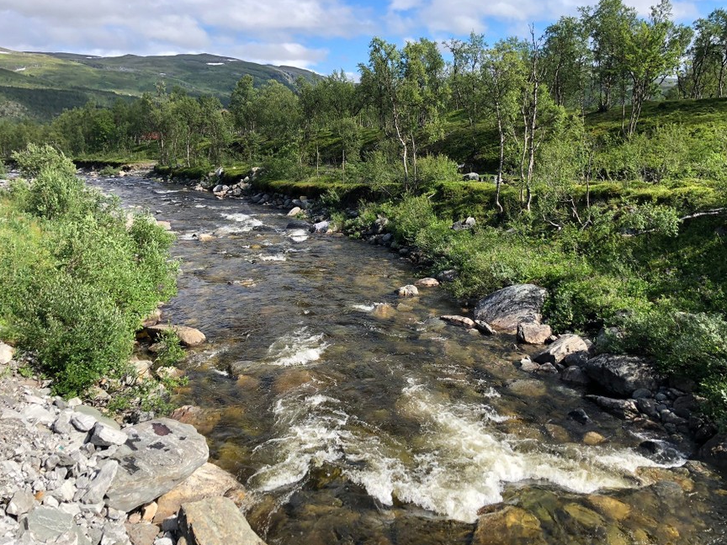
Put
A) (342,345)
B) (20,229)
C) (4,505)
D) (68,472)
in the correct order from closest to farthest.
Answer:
(4,505), (68,472), (342,345), (20,229)

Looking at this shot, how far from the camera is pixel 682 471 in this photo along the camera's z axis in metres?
11.9

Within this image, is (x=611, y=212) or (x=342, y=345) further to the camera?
(x=611, y=212)

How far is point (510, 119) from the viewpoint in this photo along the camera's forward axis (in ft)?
131

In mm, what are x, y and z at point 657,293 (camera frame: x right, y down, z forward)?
(12908, 947, 20679)

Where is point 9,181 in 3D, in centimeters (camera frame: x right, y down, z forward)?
(-5043, -1301, 6571)

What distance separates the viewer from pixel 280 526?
9972mm

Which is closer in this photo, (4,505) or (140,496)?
(4,505)

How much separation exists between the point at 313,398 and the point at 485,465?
5836 millimetres

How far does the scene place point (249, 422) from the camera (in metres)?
13.8

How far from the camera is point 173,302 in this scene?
24.0 meters

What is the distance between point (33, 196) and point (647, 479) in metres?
35.9

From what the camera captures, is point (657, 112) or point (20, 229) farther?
point (657, 112)

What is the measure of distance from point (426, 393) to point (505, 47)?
97.2 feet

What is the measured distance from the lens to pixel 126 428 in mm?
11042

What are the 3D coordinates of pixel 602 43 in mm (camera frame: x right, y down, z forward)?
(37872, -36409, 75380)

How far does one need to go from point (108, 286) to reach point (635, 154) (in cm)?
3711

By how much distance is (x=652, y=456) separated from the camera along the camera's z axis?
41.1 ft

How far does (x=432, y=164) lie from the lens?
52.3 meters

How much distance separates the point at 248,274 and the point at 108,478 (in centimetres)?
2106

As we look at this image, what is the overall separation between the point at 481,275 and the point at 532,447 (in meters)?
14.1

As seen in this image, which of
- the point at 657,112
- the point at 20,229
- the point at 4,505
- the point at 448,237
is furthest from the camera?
the point at 657,112

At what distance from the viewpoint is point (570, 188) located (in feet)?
103
